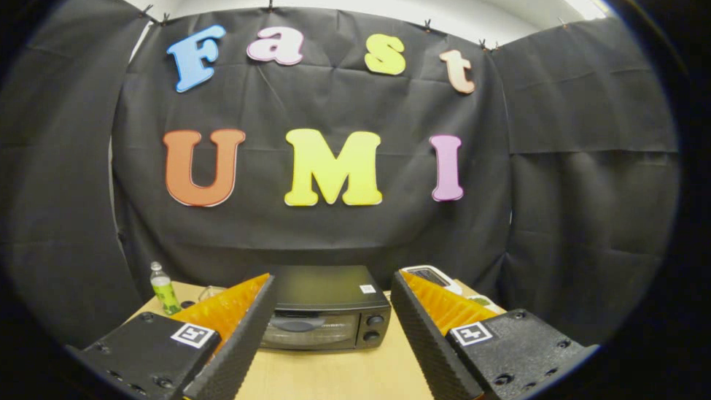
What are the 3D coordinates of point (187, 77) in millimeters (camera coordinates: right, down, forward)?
(-674, -568, 669)

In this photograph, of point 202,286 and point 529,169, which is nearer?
point 202,286

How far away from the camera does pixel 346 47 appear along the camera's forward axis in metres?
0.84

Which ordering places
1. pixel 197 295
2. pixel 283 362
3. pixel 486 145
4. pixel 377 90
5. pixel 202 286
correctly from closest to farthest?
pixel 283 362
pixel 197 295
pixel 202 286
pixel 377 90
pixel 486 145

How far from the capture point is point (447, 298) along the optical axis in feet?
0.35

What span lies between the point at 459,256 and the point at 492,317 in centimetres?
103.0

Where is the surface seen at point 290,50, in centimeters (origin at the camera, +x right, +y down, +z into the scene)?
(-25.6, -71.1, 78.3)

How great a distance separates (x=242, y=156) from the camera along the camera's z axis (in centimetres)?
74.7

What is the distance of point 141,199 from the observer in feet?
1.99

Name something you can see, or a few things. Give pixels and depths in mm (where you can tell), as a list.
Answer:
- wooden table (365, 375)
- small plastic bottle (162, 290): 418 mm
- black toaster oven (329, 309): 409 mm

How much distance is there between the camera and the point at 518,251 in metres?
0.96

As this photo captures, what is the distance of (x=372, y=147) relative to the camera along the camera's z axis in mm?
880

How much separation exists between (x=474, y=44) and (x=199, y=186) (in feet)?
5.59

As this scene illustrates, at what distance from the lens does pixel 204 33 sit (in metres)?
0.65

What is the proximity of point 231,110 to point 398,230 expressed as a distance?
2.634ft

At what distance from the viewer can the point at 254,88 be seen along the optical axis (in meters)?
0.75

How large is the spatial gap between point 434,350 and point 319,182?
77.7 cm

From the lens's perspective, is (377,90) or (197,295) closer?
(197,295)
